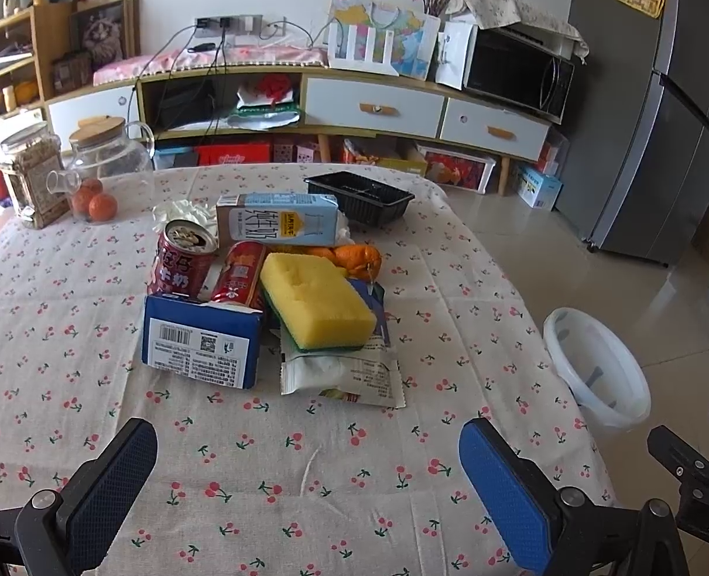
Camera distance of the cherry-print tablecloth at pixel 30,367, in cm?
21.2cm
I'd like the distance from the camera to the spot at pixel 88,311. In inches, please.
10.7in
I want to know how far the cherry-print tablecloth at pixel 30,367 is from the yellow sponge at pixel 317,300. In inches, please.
10.4in
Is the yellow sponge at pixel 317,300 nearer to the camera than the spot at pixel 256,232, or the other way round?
the yellow sponge at pixel 317,300
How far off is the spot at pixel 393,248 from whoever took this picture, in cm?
41.5cm
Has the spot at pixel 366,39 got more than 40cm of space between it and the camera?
yes
